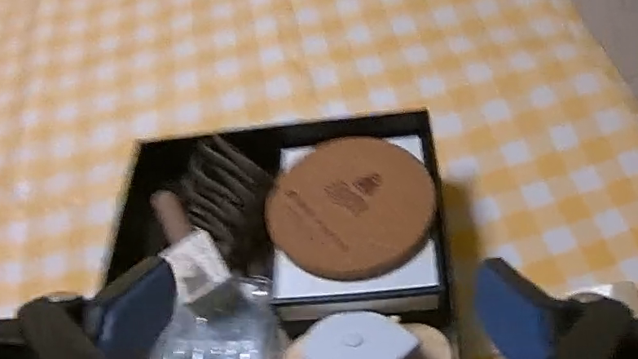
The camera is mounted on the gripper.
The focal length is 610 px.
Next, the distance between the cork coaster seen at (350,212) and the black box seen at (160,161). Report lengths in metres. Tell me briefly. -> Straight line: 0.146 metres.
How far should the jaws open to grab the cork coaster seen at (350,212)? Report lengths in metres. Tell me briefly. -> roughly 0.094 metres
